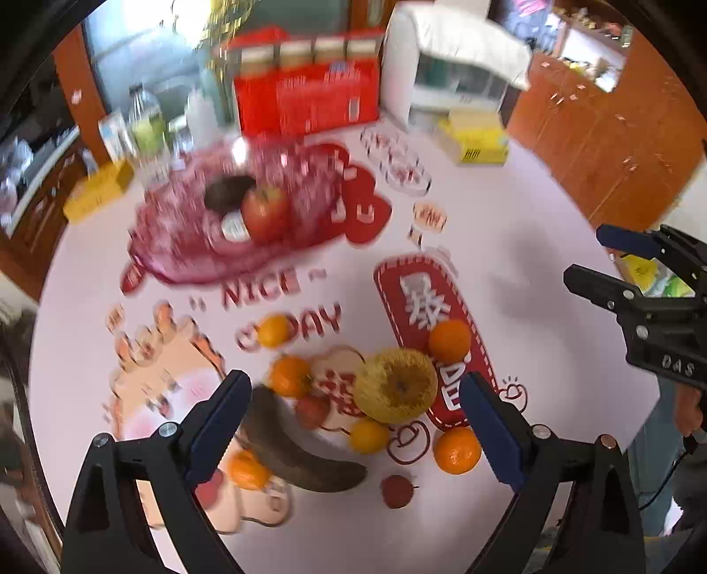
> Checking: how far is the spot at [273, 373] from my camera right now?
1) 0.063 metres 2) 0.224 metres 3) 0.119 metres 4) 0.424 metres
2
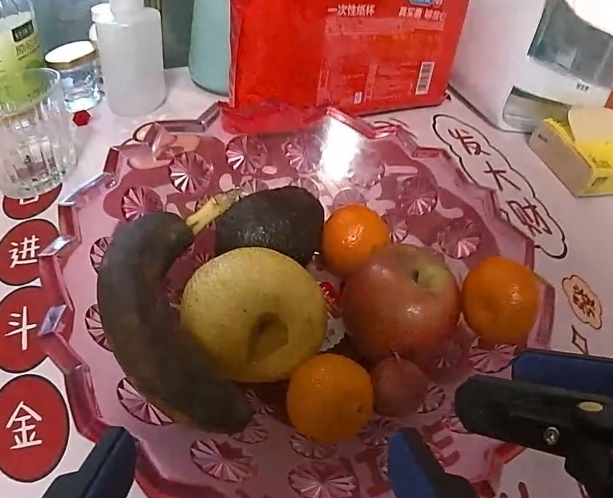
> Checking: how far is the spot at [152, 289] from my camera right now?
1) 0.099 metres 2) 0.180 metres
2
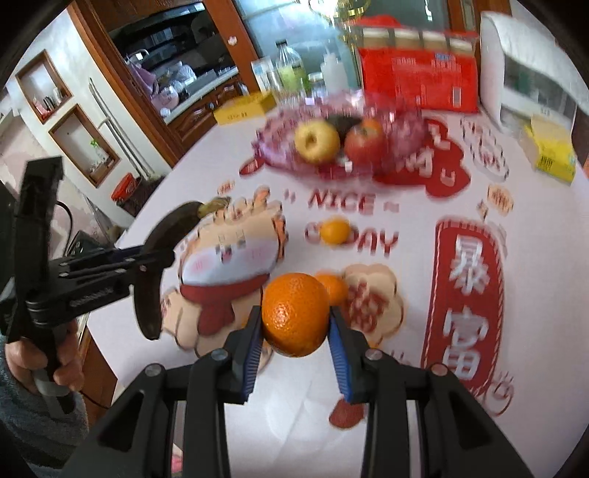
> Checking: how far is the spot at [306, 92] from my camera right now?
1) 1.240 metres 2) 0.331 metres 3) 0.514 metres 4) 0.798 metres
3
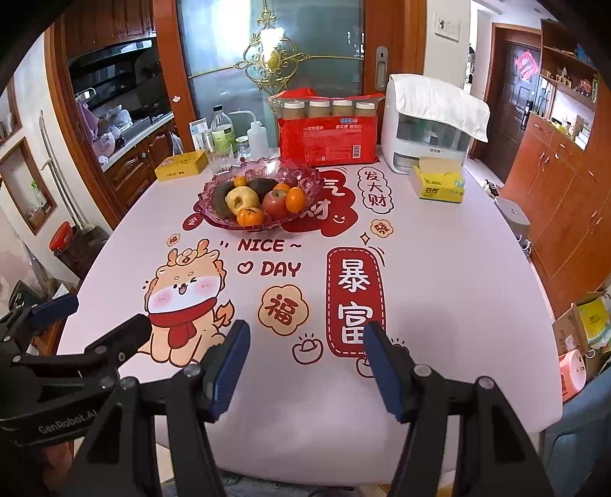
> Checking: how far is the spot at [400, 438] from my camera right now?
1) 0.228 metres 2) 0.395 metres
1
